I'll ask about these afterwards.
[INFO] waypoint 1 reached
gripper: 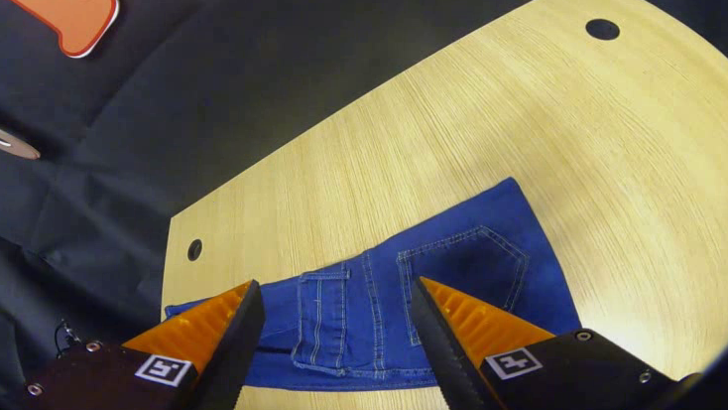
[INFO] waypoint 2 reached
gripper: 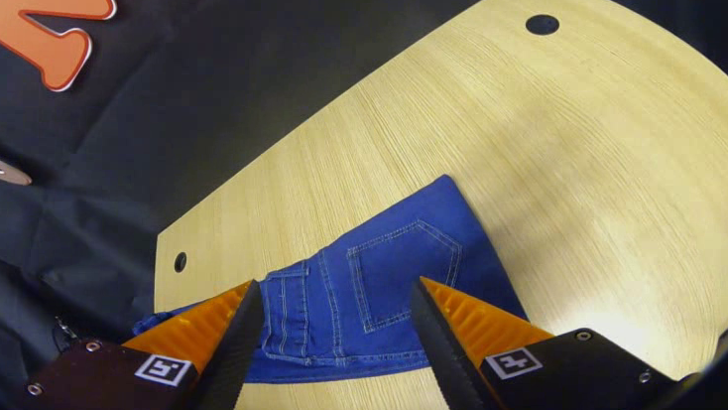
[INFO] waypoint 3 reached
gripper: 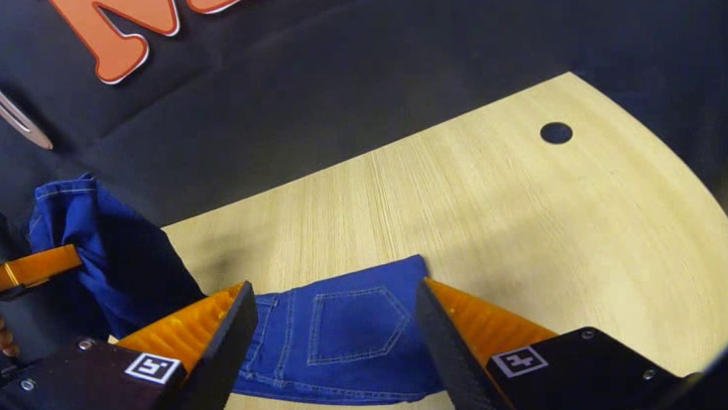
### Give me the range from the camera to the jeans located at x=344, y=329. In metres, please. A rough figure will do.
0.35

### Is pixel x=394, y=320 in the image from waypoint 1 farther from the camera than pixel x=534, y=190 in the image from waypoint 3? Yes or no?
no

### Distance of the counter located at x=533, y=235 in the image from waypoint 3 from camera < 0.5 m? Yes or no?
yes

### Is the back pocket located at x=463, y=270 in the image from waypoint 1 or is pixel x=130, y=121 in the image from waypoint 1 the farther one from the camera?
pixel x=130, y=121 in the image from waypoint 1

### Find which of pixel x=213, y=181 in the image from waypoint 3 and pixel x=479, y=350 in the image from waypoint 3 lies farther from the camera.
pixel x=213, y=181 in the image from waypoint 3

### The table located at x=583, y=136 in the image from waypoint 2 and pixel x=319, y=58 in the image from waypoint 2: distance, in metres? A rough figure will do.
0.38

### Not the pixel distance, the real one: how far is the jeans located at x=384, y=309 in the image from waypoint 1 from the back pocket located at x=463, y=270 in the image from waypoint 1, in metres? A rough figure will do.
0.09

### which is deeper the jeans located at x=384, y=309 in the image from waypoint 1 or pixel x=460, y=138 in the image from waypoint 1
pixel x=460, y=138 in the image from waypoint 1

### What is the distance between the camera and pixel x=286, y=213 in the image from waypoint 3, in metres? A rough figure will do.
0.57

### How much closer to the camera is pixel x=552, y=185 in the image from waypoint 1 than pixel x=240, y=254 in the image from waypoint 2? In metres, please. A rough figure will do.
0.22

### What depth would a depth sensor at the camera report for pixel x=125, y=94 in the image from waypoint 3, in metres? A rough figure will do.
0.36

